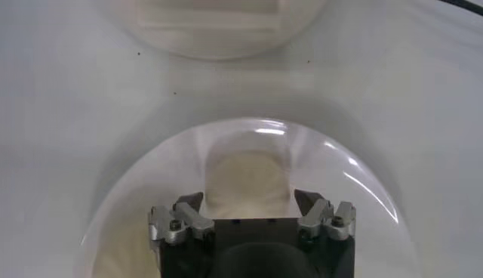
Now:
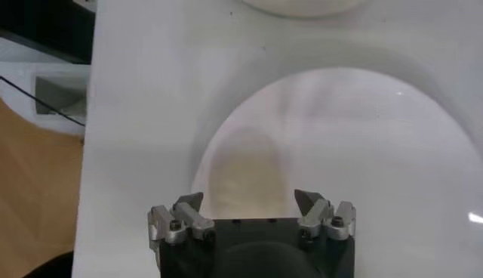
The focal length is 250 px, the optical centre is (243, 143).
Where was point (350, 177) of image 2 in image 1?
hidden
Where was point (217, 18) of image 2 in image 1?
[124, 59]
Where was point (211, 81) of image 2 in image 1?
[115, 130]
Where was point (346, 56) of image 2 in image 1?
[265, 98]
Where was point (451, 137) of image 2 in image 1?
[373, 187]
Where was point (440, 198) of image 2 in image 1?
[364, 253]
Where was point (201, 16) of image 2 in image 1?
[106, 57]
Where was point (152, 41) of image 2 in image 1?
[49, 86]
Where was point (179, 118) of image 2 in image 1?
[77, 172]
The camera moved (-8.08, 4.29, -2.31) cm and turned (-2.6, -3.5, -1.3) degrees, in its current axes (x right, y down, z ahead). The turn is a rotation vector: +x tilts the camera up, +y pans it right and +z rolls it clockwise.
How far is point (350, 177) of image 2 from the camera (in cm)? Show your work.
Match in image 1: hidden, so can't triangulate
Depth ≈ 27.6 cm
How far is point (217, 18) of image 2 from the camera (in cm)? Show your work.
Match in image 1: (124, 59)
Lens distortion: small
With the camera's turn undone = (124, 59) rotated by (2.6, 3.5, 1.3) degrees = (142, 46)
Shift in x = 142 - 217 = -75 px
Pixels from centre = 142 - 243 = -101 px
Depth = (focal length * move right - pixels from centre * move ahead) / shift = (250 * (-8.08) - (-101) * (-2.31)) / (-75) = (-2020 - 233.31) / (-75) = -2253.31 / (-75) = 30.0 cm
